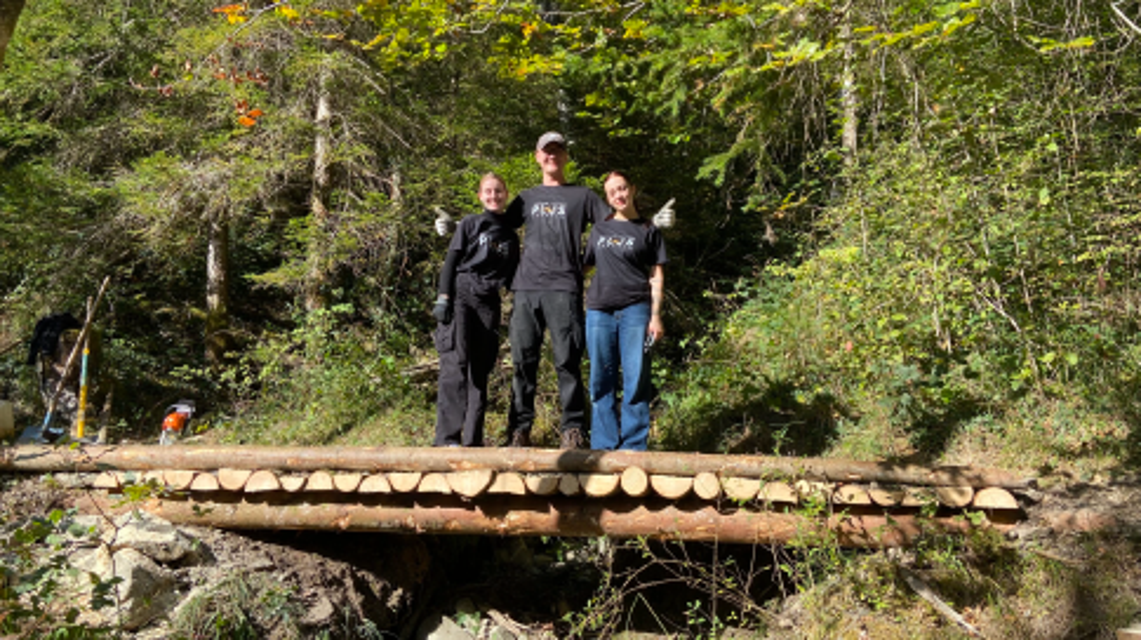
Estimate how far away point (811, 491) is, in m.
4.57
